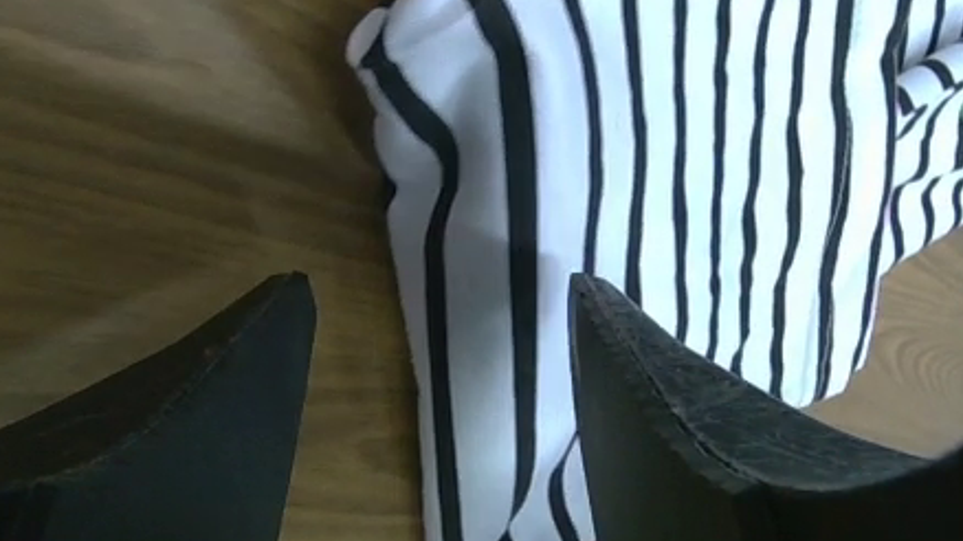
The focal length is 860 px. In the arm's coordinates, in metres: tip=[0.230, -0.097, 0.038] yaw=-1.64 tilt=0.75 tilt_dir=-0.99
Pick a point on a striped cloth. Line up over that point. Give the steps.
Striped cloth: pixel (722, 60)
Spot straight below the gripper: (350, 225)
Offset right in the image ≈ 0.088 m
Offset up in the image ≈ 0.021 m
Image right, in the arm's axes = (cos(yaw), sin(yaw)) = (cos(-1.64), sin(-1.64)) = (-0.069, -0.998)
Image up, in the arm's axes = (-sin(yaw), cos(yaw)) = (0.998, -0.069)
Move = offset right · image right + offset up · image up = 0.088 · (-0.069, -0.998) + 0.021 · (0.998, -0.069) = (0.015, -0.089) m
Goal = tip + move = (0.230, -0.097) + (0.015, -0.089) = (0.245, -0.186) m
Length of the move = √(0.015² + (-0.089)²) = 0.090 m
Lined up before moving (within 0.02 m)? 0.090 ≥ 0.02, so no
